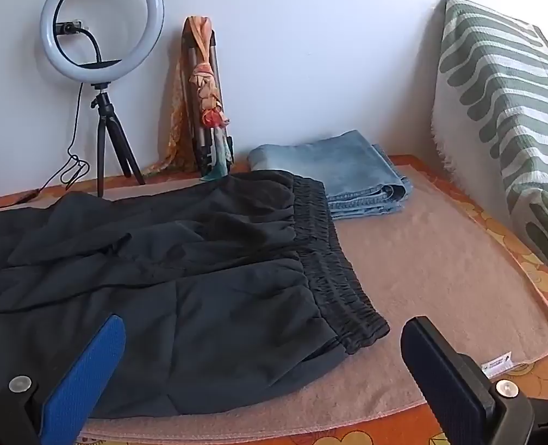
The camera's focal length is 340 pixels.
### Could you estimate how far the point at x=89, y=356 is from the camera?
about 8.0 centimeters

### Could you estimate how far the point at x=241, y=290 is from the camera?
about 35.2 centimeters

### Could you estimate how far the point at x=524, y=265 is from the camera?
about 37.8 centimeters

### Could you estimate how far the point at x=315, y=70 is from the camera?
about 66.5 centimeters

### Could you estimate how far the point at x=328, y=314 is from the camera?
about 31.5 centimeters

